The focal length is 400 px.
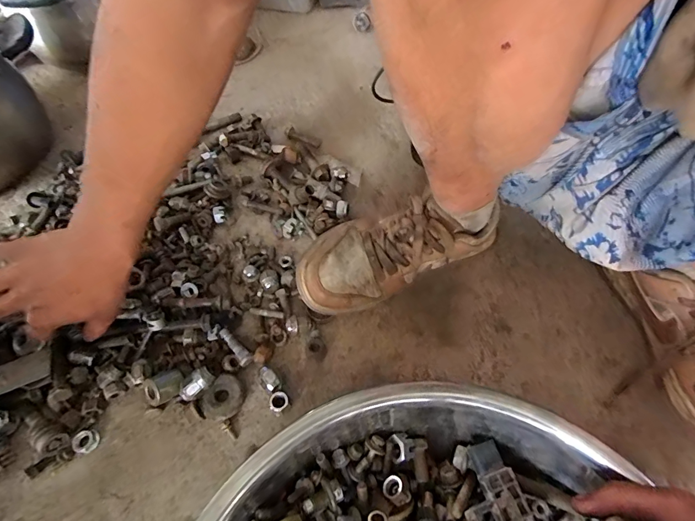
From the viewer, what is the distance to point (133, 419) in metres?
0.40

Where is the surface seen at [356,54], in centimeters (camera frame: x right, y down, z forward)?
(1.8, -41.1, 79.0)

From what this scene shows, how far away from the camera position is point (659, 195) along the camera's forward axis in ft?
1.03

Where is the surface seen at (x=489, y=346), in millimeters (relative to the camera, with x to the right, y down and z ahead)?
(162, 98, 451)

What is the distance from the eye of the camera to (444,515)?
0.986ft

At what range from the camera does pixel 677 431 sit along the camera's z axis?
0.39m

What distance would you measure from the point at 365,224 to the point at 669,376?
1.154ft

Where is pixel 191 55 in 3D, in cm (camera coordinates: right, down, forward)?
(-9.4, -12.4, 24.0)

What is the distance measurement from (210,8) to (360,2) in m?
0.79

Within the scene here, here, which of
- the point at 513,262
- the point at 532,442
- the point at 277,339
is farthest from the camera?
the point at 513,262

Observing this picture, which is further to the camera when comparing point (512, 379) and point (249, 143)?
point (249, 143)

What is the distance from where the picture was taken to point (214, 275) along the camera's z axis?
485 millimetres

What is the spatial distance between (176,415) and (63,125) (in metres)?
0.51

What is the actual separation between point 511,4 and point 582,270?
438mm

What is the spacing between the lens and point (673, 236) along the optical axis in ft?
0.98

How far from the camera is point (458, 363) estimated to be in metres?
0.44

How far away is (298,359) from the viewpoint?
1.437 ft

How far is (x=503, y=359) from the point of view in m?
0.44

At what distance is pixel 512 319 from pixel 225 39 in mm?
403

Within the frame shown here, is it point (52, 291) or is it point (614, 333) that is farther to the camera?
point (614, 333)

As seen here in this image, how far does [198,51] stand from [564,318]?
0.46 meters

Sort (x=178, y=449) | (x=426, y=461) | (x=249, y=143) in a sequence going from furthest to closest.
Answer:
(x=249, y=143) > (x=178, y=449) > (x=426, y=461)
